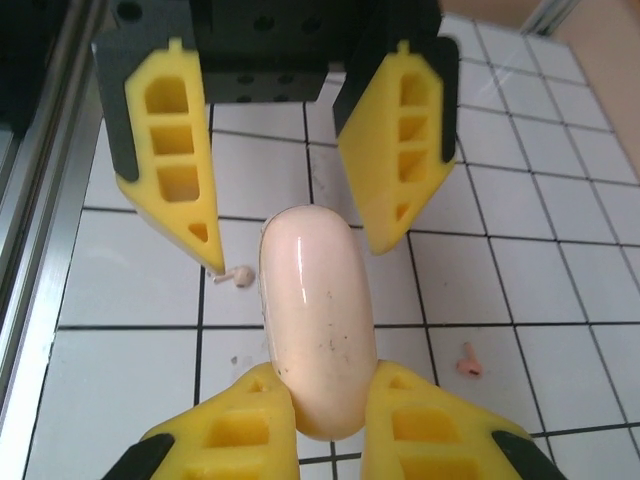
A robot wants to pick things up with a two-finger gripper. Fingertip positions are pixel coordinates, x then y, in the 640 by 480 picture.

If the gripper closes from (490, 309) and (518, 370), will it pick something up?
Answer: No

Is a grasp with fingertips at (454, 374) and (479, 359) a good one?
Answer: Yes

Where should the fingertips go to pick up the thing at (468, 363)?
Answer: [[460, 346], [476, 388]]

